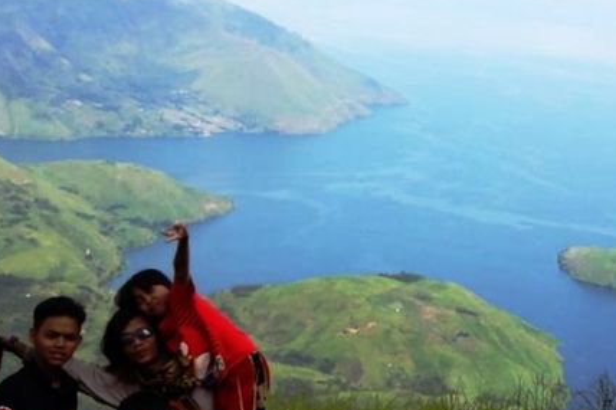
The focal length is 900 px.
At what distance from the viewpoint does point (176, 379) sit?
319 cm

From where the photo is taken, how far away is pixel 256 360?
3.33m

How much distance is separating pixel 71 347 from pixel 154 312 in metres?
0.32

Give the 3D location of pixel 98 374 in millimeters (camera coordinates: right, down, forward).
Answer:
(-753, 616, 3292)

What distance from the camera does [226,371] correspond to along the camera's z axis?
3245mm

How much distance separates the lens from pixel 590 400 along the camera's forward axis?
13.2 ft

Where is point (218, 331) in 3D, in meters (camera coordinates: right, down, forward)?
(-0.33, 0.47, 3.32)

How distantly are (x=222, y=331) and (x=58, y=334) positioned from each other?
0.57 m

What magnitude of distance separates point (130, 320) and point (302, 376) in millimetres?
73641

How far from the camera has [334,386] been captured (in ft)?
248

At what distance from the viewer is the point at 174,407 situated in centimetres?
307

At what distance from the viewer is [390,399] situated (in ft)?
20.2

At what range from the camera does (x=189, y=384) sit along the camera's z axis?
3.19m

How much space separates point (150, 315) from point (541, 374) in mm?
2921

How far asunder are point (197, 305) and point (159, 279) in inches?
6.9

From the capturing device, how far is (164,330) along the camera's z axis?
130 inches

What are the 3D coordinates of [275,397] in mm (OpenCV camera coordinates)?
(-221, 1320, 6110)

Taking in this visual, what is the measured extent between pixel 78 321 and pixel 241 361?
587 millimetres
